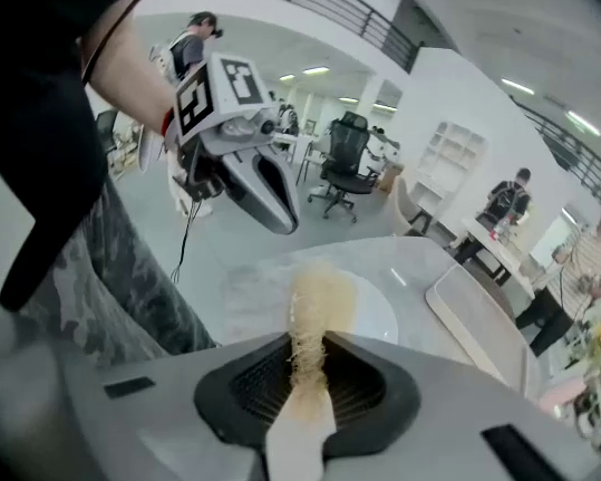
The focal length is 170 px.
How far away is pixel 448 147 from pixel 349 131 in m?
2.299

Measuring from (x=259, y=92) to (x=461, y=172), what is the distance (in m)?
3.572

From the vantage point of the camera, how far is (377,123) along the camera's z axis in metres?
3.324

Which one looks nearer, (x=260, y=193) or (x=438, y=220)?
(x=260, y=193)

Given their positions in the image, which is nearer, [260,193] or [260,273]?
[260,193]

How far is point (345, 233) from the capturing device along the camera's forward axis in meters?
1.773

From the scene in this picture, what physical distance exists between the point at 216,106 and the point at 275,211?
107 millimetres

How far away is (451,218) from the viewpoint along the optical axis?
2405 millimetres

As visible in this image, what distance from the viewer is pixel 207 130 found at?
12.5 centimetres

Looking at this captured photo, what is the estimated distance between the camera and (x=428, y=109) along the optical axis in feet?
7.475

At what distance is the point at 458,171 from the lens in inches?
83.75

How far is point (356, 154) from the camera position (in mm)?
1710

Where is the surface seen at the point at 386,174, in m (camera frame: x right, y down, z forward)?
(1.723, -1.351, 3.064)

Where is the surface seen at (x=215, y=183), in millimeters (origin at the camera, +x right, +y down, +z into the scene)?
(-101, -67, 187)

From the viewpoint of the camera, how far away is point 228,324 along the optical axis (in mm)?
177

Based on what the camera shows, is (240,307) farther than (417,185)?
No

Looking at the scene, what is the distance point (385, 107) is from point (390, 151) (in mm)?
1325
